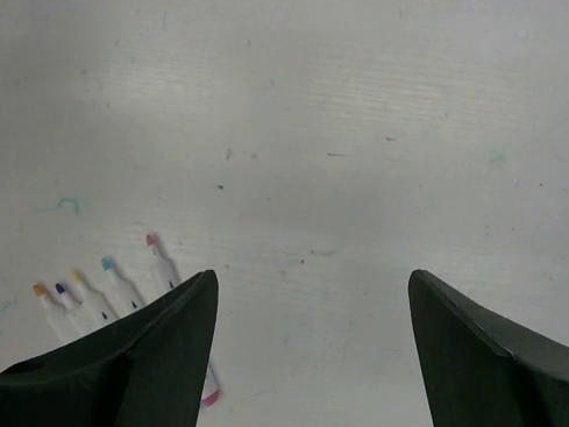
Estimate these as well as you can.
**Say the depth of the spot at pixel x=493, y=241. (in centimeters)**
Maybe 26 centimeters.

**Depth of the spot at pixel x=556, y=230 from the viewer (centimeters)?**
I'd say 25 centimeters.

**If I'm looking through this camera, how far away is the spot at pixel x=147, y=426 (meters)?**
0.09 meters, roughly.

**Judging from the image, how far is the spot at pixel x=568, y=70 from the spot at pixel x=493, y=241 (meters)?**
Just about 0.10 meters.

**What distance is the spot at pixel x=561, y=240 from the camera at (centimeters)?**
25 centimeters, roughly.

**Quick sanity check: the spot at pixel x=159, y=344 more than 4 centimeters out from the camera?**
Yes

